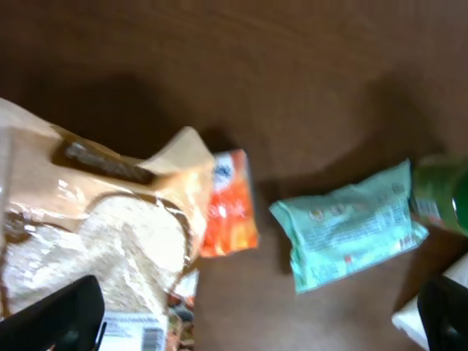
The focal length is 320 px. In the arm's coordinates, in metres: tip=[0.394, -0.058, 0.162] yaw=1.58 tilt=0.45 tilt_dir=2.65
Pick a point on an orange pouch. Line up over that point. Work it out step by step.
Orange pouch: pixel (233, 231)
Going straight down, the gripper lands at: (216, 211)
Error right in the picture ~ 0.013 m
Error up in the picture ~ -0.015 m
Picture right, in the arm's axes = (cos(yaw), sin(yaw)) = (cos(1.58), sin(1.58)) = (-0.009, 1.000)
Picture up, in the arm's axes = (-sin(yaw), cos(yaw)) = (-1.000, -0.009)
Move = error right * picture right + error up * picture up = 0.013 * (-0.009, 1.000) + (-0.015) * (-1.000, -0.009) = (0.015, 0.013) m
Target = tip + move = (0.394, -0.058) + (0.015, 0.013) = (0.409, -0.045) m
Length of the move = sqrt(0.015**2 + 0.013**2) = 0.01985 m
Lined up before the move (within 0.02 m)? 0.01985 < 0.02, so yes
